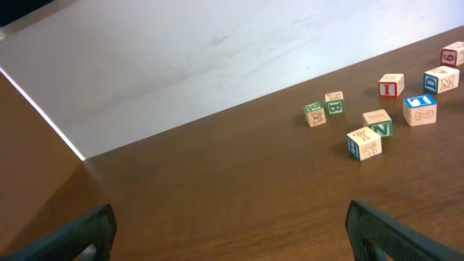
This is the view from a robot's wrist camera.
What's the approach-axis offset to the pale block located at [363, 138] from the fingertips? Reply in plain English.
The approach-axis offset between the TCP and the pale block located at [363, 138] is 204 mm.

Based on this wrist cam shot, is the pale block located at [363, 138] left of where the TCP is now? (Y/N)
N

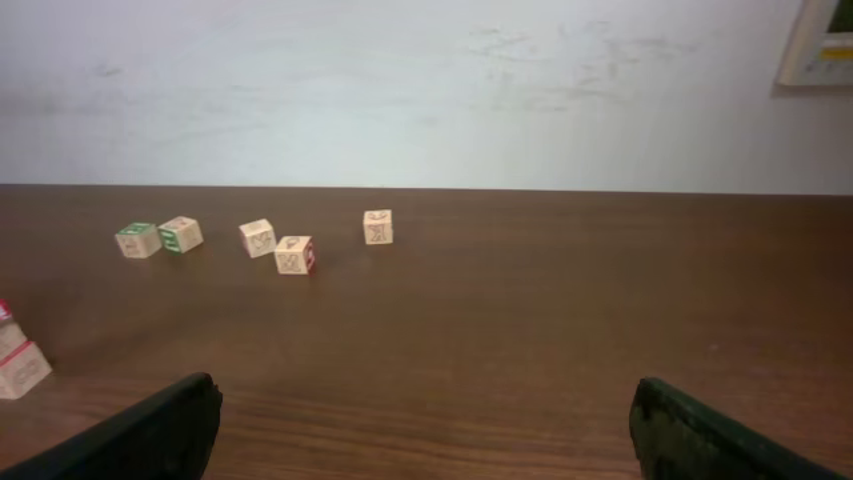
What's the approach-axis offset to the pale block located at [256, 232] from the fingertips? Reply in plain English.
The approach-axis offset between the TCP and the pale block located at [256, 232] is 360 mm.

Based on this wrist cam shot, is the pale block located at [256, 232] left of where the TCP is now? (Y/N)
Y

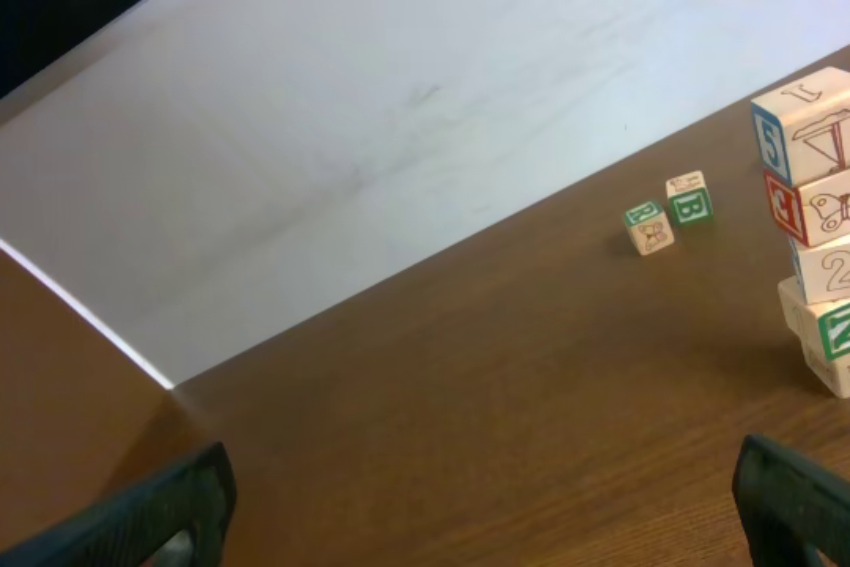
What's the approach-axis offset to the pale block located at [813, 117] from the fingertips? Reply in plain English.
The approach-axis offset between the TCP and the pale block located at [813, 117] is 119 mm.

Based on this wrist cam shot, is the pale block located at [813, 117] left of where the TCP is now? (Y/N)
N

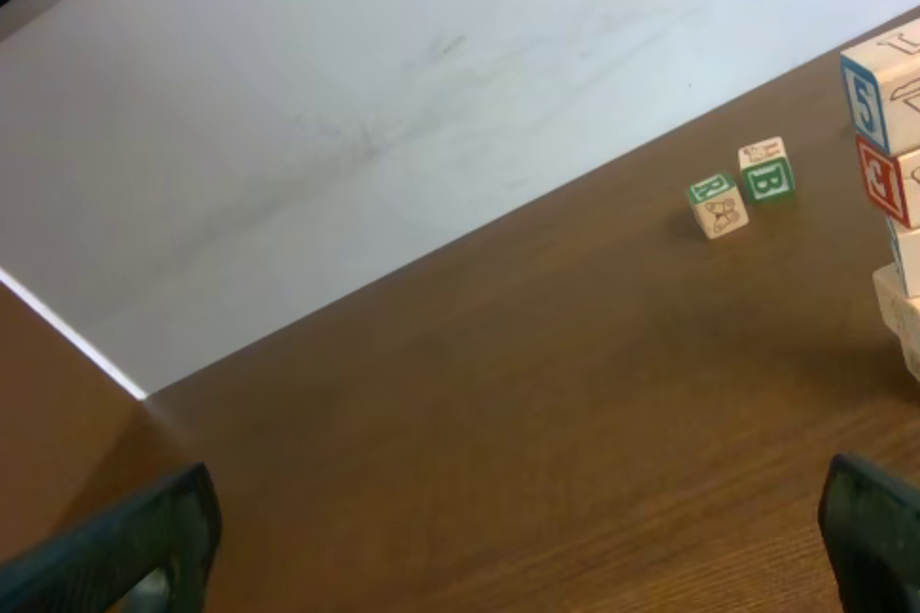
What's the approach-axis offset to the pale block located at [915, 72] from the fingertips? Reply in plain English.
The approach-axis offset between the TCP and the pale block located at [915, 72] is 119 mm.

Based on this wrist cam shot, is the pale block located at [915, 72] left of where the TCP is now? (Y/N)
N

